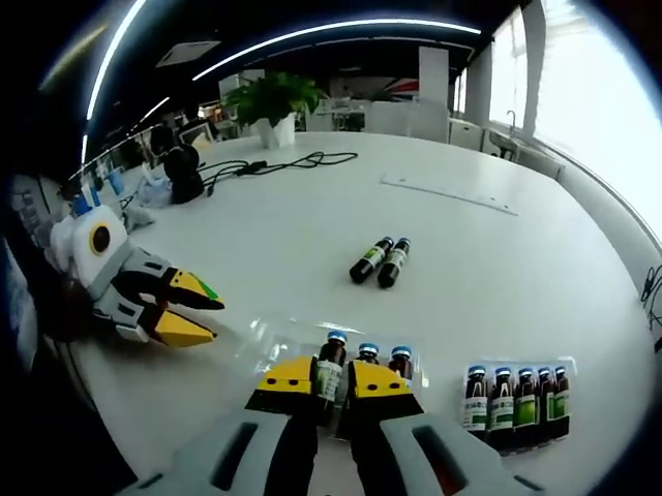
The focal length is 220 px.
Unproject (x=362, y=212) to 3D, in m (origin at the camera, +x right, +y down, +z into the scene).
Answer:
(0.035, -0.062, 0.327)

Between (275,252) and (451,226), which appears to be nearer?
(275,252)

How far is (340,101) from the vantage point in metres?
4.003

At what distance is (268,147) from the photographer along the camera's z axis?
764 millimetres

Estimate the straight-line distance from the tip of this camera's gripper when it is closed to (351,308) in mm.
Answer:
67

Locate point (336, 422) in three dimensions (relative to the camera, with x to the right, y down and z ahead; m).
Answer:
(-0.002, 0.111, 0.111)

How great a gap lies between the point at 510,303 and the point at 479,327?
0.191 feet

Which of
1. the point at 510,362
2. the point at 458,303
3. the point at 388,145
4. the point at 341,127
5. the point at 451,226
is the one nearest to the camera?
the point at 510,362

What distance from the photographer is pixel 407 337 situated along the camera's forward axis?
0.168 m

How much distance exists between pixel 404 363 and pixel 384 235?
0.176 metres

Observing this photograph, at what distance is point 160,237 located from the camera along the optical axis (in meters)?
0.314

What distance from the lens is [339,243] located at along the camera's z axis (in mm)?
270

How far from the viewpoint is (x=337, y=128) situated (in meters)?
4.012

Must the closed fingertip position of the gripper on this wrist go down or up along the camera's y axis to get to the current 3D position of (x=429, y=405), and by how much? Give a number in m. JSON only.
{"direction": "down", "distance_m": 0.055}

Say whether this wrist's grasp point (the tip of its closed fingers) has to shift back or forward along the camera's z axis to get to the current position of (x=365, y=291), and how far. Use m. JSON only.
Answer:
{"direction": "forward", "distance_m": 0.082}

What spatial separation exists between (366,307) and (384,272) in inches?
1.51

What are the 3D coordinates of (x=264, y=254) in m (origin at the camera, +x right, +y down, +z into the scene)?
(-0.094, 0.002, 0.260)

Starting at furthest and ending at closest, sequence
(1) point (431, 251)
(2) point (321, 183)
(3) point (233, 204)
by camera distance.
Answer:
1. (2) point (321, 183)
2. (3) point (233, 204)
3. (1) point (431, 251)

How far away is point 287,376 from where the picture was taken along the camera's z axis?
81 mm

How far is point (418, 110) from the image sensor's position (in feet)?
3.224

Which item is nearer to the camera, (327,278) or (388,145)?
(327,278)

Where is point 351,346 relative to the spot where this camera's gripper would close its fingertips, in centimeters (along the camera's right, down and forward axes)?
(-0.2, 2.0, 3.7)

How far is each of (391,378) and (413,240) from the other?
21.2cm

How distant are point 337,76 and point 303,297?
605.0 cm

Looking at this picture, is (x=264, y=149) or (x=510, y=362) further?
(x=264, y=149)

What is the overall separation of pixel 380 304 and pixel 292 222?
18.4 centimetres

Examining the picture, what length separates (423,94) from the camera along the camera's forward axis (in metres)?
3.754
